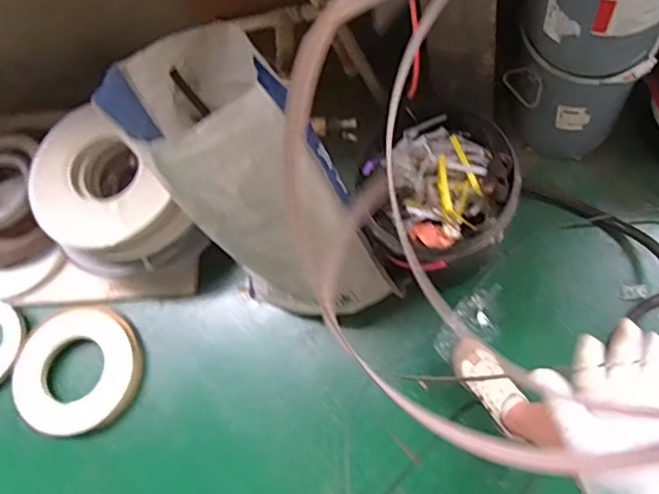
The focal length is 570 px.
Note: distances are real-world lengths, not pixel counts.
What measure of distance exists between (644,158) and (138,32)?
1360mm

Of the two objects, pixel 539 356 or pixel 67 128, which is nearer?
pixel 539 356

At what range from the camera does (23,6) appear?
154.1cm

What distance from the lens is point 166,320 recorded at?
159.7cm

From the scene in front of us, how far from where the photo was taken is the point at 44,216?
1473 millimetres

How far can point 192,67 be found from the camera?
116.9 centimetres

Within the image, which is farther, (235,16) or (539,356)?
(235,16)

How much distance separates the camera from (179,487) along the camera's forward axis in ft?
4.832

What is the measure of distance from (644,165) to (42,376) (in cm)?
160.4

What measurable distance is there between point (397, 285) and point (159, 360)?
648 mm

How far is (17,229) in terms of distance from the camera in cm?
169.0

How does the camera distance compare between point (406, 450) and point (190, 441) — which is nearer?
point (406, 450)

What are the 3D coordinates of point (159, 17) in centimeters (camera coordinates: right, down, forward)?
(-40.4, -57.6, 154.5)

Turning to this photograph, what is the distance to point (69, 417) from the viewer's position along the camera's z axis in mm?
1536

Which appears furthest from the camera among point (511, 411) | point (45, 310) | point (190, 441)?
point (45, 310)

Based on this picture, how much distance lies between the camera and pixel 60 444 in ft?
5.040

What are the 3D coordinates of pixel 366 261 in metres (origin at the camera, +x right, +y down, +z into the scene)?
(0.093, 0.033, 1.287)

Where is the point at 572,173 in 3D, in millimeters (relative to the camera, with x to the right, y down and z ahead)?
(647, -196, 1419)

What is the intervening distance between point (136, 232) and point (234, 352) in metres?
0.375

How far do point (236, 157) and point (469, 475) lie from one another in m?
0.908

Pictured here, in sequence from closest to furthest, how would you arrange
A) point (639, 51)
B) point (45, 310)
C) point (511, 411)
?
1. point (639, 51)
2. point (511, 411)
3. point (45, 310)

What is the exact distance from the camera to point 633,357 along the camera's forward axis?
48.3 cm

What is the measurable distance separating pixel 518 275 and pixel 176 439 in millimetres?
936
